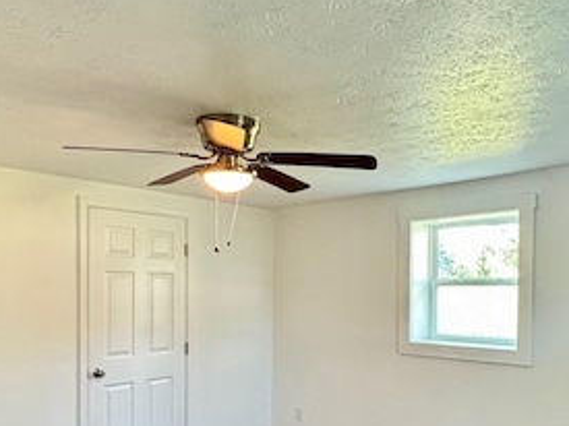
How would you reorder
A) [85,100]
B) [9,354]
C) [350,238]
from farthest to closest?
[350,238], [9,354], [85,100]

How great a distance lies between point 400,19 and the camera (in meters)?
1.52

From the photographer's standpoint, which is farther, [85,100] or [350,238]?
[350,238]

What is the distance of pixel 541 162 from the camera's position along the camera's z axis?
3.02 metres

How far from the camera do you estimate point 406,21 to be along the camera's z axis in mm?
1529

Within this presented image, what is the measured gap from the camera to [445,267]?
3.76m

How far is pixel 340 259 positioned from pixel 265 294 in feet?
2.74

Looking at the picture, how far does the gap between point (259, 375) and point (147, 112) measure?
2.94 metres

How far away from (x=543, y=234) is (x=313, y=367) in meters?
2.13

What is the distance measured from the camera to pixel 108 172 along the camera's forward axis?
3.49m

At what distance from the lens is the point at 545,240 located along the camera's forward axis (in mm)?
3136

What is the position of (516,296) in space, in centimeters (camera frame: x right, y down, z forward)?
(149, 55, 329)

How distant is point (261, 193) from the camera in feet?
13.4

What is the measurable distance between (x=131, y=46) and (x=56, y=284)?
89.3 inches

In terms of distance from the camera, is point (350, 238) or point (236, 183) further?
point (350, 238)

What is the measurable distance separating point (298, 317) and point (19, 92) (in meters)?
2.95

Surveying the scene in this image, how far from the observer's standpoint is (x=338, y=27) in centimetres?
158

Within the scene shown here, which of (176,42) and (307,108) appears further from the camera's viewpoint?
(307,108)

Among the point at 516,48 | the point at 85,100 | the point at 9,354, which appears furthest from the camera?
the point at 9,354

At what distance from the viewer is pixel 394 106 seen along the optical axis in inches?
86.3

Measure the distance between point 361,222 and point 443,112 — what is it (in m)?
1.97

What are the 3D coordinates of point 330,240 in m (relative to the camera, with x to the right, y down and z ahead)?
(0.39, 0.26, 4.36)

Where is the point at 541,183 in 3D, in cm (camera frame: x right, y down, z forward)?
(156, -16, 320)
